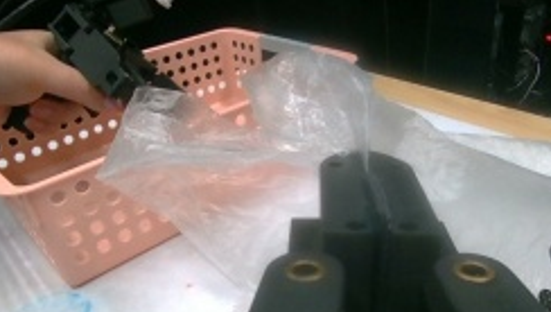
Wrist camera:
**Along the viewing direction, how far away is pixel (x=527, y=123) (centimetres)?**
49.1 centimetres

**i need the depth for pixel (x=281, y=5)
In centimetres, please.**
165.1 centimetres

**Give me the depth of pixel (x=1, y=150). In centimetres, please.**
46.5 centimetres

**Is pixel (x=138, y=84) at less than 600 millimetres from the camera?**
Yes

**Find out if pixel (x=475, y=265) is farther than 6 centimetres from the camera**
Yes

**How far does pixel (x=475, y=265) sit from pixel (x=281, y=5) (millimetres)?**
1661 millimetres

